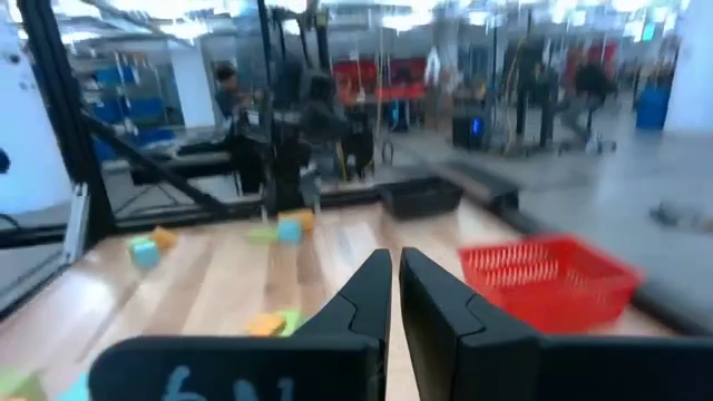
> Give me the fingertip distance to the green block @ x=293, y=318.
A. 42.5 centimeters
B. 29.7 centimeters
B
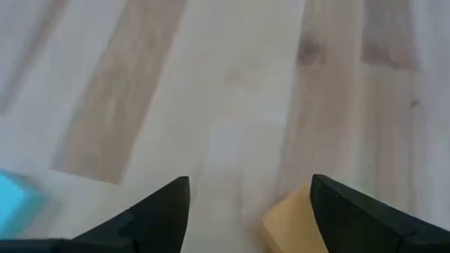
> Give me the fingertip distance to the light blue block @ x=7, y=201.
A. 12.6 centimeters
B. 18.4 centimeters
A
